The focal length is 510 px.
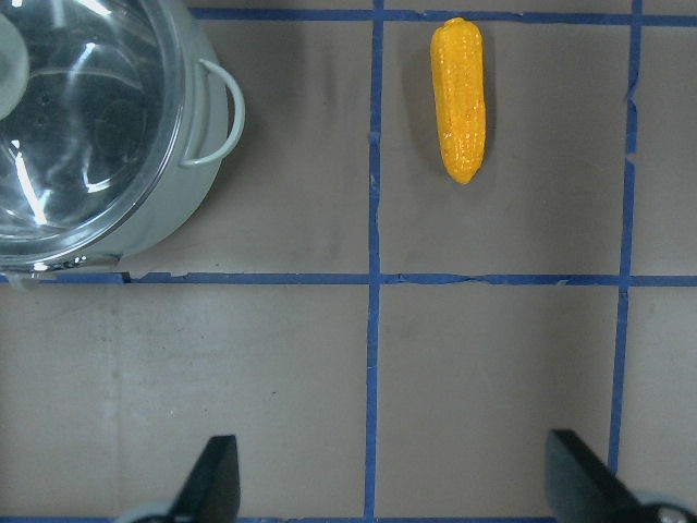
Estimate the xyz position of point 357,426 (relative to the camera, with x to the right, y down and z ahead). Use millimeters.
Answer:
(7, 156, 478)

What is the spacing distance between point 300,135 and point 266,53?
0.254 feet

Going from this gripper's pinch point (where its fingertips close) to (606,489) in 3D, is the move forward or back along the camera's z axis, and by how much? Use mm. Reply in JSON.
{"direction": "back", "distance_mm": 48}

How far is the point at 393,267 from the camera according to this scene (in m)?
0.468

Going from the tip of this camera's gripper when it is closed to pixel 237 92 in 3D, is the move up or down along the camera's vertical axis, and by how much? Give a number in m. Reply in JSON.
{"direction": "up", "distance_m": 0.170}

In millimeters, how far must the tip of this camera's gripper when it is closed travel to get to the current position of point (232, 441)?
49

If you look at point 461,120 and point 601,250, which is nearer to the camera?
point 461,120

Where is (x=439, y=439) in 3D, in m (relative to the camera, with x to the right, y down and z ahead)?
(0.084, 0.169, 0.480)

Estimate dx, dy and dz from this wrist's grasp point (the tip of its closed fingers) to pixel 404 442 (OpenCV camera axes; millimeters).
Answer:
(39, 114, 320)

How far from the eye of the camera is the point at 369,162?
46.0 cm

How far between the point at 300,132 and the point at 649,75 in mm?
321

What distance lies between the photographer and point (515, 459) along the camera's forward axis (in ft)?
1.584

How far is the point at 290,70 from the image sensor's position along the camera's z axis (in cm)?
45.3

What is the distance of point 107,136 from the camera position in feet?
1.308

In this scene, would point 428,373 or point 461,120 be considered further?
point 428,373

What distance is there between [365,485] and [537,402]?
181mm

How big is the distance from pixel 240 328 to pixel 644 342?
37.9cm

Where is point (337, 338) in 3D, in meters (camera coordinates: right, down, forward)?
(-0.013, 0.071, 0.472)

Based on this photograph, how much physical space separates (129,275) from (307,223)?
0.170 meters

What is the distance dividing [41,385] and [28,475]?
90 mm

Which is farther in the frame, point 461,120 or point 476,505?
point 476,505

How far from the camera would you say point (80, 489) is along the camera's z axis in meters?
0.479

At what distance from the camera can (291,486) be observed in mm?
482

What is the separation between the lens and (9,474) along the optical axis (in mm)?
477

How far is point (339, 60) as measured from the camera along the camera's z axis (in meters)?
0.453
